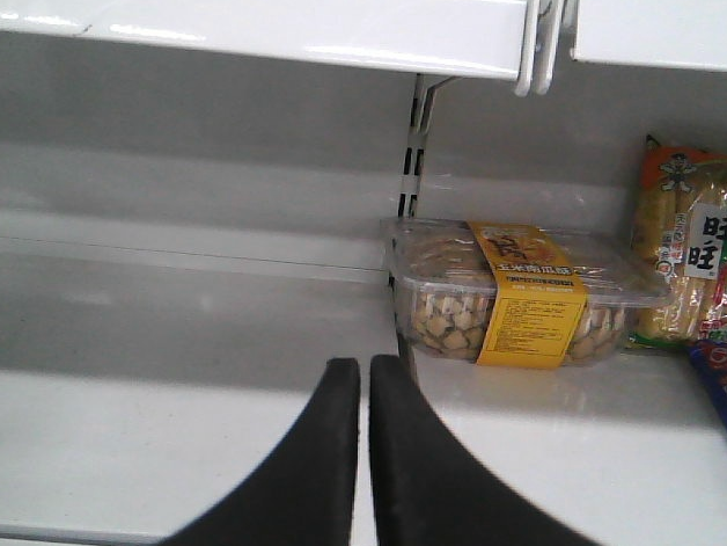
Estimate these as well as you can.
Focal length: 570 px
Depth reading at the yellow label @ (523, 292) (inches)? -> Depth: 18.3 inches.
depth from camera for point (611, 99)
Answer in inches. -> Estimated at 21.9 inches.
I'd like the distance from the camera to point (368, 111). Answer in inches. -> Looks like 22.1 inches.
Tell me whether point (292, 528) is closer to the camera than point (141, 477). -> yes
